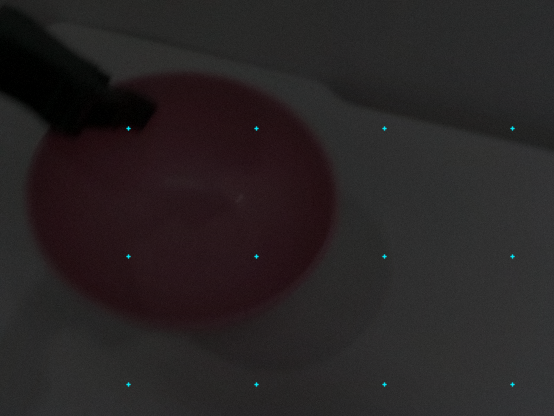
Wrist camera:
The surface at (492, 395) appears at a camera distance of 27.5 cm.
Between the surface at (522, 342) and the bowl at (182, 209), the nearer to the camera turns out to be the surface at (522, 342).
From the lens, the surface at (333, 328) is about 31.1 cm away.
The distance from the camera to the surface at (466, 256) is 33.6 cm.
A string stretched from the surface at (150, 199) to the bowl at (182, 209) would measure 2.3 cm.
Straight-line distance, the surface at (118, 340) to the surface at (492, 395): 21.6 cm.
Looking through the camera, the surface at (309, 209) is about 32.7 cm away.
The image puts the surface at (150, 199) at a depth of 35.3 cm.
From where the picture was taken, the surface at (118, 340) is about 32.4 cm away.
